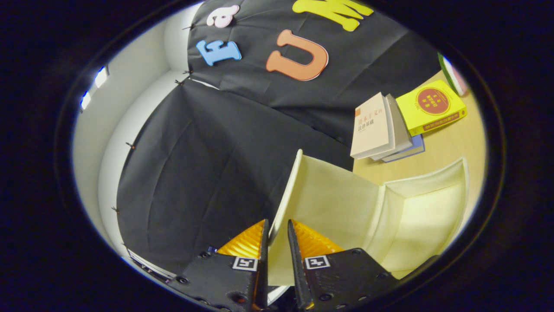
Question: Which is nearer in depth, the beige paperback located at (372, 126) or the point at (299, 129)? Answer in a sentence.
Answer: Looking at the beige paperback located at (372, 126) and the point at (299, 129), the camera sits closer to the beige paperback located at (372, 126).

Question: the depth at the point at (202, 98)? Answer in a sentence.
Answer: The camera is separated from the point at (202, 98) by 34.9 inches.

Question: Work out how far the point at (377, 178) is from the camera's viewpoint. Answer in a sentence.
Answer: Seen from the camera, the point at (377, 178) lies at a depth of 17.9 inches.

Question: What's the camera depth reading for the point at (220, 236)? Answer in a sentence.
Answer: Looking through the camera, the point at (220, 236) is about 28.2 inches away.

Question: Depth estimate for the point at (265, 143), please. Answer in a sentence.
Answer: The point at (265, 143) lies at roughly 35.8 inches from the camera.

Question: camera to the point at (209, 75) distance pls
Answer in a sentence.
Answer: Looking through the camera, the point at (209, 75) is about 34.5 inches away.

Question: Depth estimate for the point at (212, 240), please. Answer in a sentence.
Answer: The distance between the lens and the point at (212, 240) is 27.0 inches.

